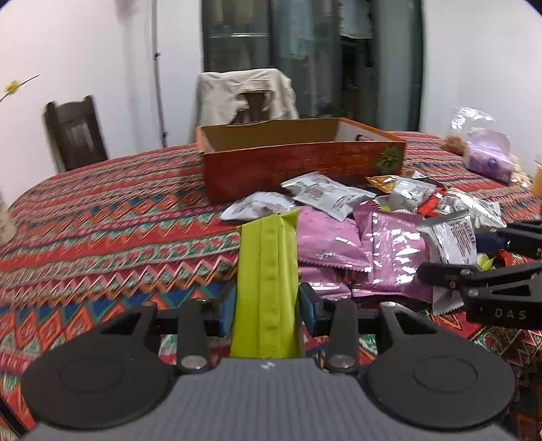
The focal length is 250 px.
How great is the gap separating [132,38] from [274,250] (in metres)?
2.027

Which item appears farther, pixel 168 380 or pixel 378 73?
pixel 378 73

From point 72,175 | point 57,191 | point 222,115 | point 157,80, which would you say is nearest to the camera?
point 57,191

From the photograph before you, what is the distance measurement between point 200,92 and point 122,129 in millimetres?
678

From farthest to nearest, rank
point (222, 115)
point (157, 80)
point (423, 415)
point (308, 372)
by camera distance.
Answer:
1. point (157, 80)
2. point (222, 115)
3. point (308, 372)
4. point (423, 415)

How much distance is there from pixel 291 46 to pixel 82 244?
2.413m

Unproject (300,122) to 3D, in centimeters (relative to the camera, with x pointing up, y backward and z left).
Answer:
(22.7, -52.0, -6.9)

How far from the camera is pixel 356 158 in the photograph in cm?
34.7

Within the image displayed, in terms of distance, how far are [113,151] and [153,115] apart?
57.5 centimetres

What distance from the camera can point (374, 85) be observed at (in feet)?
6.854

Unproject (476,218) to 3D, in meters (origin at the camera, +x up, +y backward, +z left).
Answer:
(0.009, -0.221, -0.241)

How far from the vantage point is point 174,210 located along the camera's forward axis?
0.314 metres

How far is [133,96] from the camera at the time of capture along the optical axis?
58.96 inches

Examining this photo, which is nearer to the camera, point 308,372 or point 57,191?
point 308,372

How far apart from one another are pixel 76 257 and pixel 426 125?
10.228ft

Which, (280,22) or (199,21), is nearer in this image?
(199,21)

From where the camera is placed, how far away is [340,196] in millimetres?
248

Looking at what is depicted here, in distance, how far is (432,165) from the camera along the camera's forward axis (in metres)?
0.476

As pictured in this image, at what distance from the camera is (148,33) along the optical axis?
127.9 centimetres

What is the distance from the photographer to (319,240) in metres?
0.194

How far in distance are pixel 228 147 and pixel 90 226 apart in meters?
0.317

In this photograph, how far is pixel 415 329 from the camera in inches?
2.93

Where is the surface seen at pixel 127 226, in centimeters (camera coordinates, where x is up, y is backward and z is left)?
(0.0, -28.1, 17.8)
